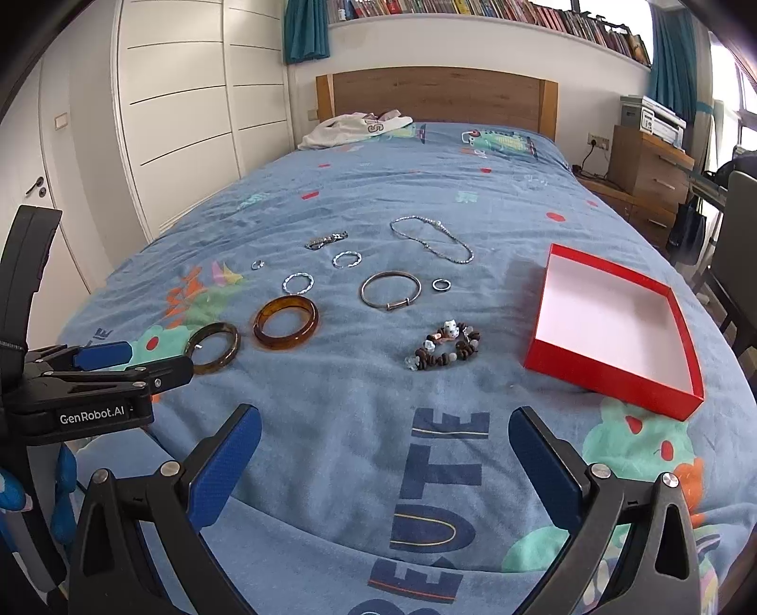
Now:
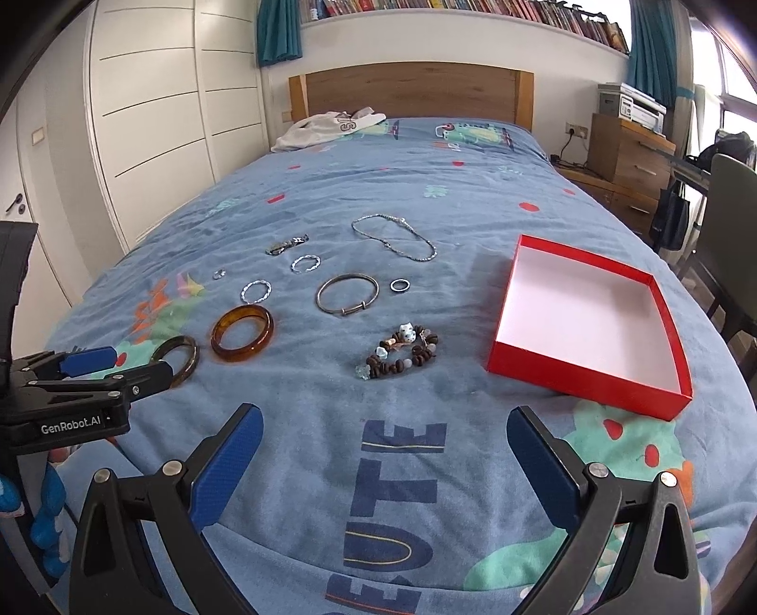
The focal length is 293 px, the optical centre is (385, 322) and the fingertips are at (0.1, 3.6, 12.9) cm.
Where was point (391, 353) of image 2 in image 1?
[437, 346]
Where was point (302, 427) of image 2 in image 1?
[353, 414]
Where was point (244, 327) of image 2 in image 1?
[287, 317]
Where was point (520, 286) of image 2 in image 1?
[553, 291]
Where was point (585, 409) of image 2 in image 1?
[610, 405]
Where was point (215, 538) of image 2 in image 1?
[253, 525]
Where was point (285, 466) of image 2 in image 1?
[335, 452]
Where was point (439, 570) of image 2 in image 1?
[480, 551]
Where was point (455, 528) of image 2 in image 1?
[497, 509]
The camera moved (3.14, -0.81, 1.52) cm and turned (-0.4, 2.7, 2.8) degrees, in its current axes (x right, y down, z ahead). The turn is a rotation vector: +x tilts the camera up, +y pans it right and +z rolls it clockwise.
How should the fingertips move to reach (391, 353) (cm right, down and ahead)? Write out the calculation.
Match in image 1: (437, 346)
Lens distortion: small
Corrected for the turn = (437, 346) rotated by (0.4, -2.7, -2.8) degrees = (424, 342)
Parallax in x = 424 - 391 = 33 px
Pixels from centre = 424 - 385 = 39 px
Depth = (focal length * move right - pixels from centre * move ahead) / parallax = (293 * 3.14 - 39 * 1.52) / 33 = (920.02 - 59.28) / 33 = 860.74 / 33 = 26.1 cm
Right of the camera = (x - centre x) * depth / focal length = (391 - 385) * 26.1 / 293 = 0.5 cm
Down from the camera = (y - centre y) * depth / focal length = (353 - 322) * 26.1 / 293 = 2.8 cm
From the fingertips = (right, down, depth) - fingertips = (0.5, 2.8, 26.1) - (0.1, 3.6, 12.9) = (0.4, -0.8, 13.2) cm
Would the fingertips close on that exact spot? no
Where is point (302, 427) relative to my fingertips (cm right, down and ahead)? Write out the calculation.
Match in image 1: (353, 414)
Lens distortion: too large to triangulate
Estimated depth: about 20.8 cm
Right of the camera: about -6.4 cm
Down from the camera: about 8.1 cm
From the fingertips = (right, down, depth) - fingertips = (-6.4, 8.1, 20.8) - (0.1, 3.6, 12.9) = (-6.5, 4.5, 7.9) cm
Would the fingertips close on that exact spot? no
